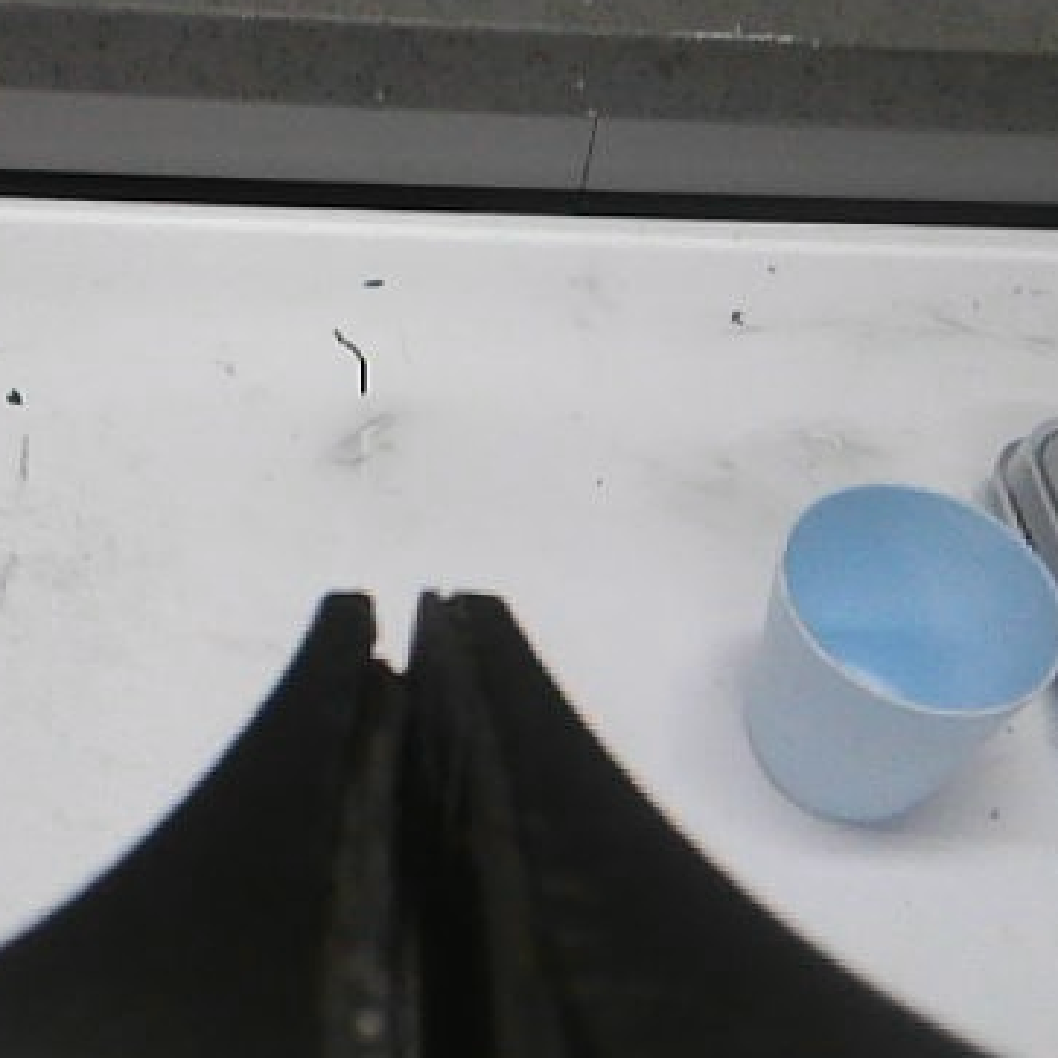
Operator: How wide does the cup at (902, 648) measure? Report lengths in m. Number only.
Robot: 0.100
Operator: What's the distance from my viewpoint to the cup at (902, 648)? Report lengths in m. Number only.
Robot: 0.450
